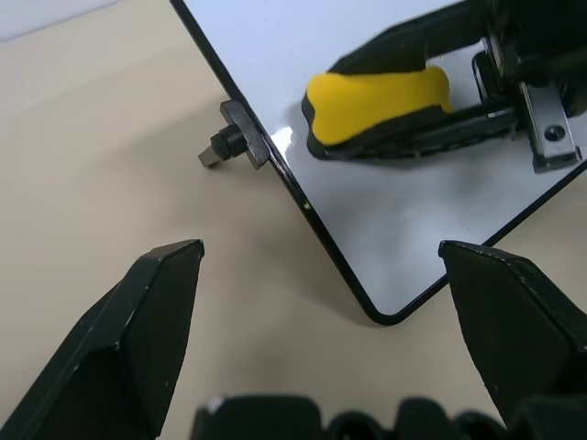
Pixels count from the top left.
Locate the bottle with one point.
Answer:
no bottle in view
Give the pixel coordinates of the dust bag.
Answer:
not in frame
